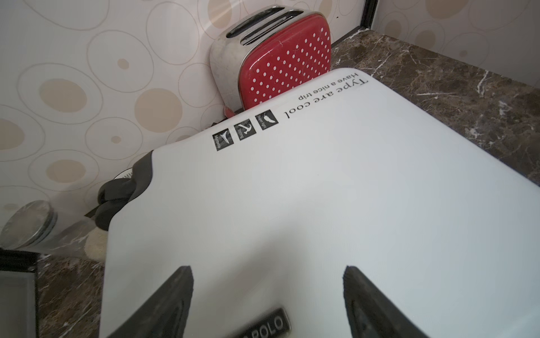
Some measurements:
### depth from camera for the point at (98, 126)
[a] 39.4 cm
[b] 26.0 cm
[c] 90.2 cm
[d] 59.6 cm
[a]

### Of the point at (311, 83) and the point at (166, 139), which lies nearer to the camera?
[a] the point at (311, 83)
[b] the point at (166, 139)
[a]

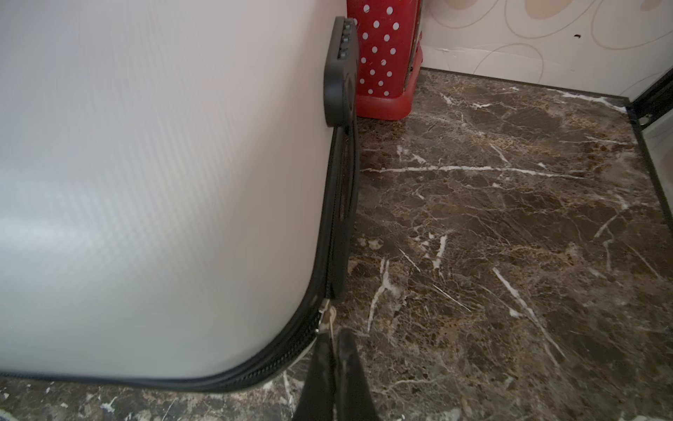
### depth from camera for the point at (560, 242)
[a] 52.5 cm
[b] 107.1 cm
[c] 25.8 cm
[d] 12.6 cm
[c]

### Of the point at (483, 92) and the point at (612, 302), which lies nearer to the camera?
[a] the point at (612, 302)
[b] the point at (483, 92)
[a]

